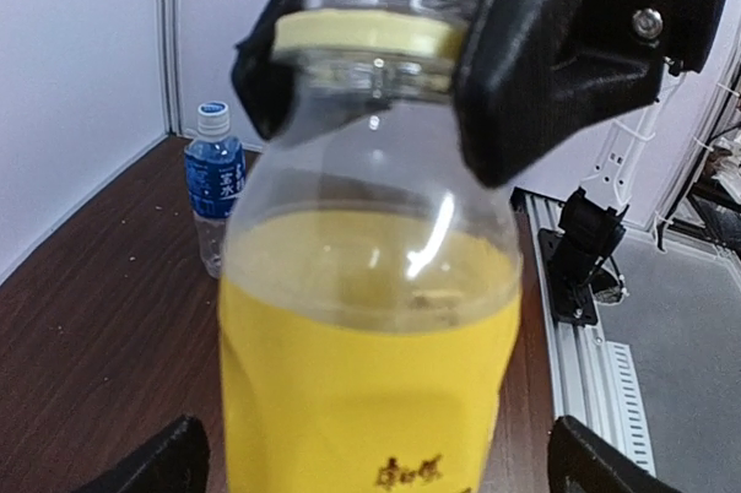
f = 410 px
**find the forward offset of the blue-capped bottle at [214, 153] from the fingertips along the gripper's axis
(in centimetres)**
About 30.9 centimetres.

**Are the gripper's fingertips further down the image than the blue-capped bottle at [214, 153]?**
Yes.

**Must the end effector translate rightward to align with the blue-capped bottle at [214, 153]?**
No.

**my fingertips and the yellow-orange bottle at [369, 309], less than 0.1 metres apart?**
Yes.

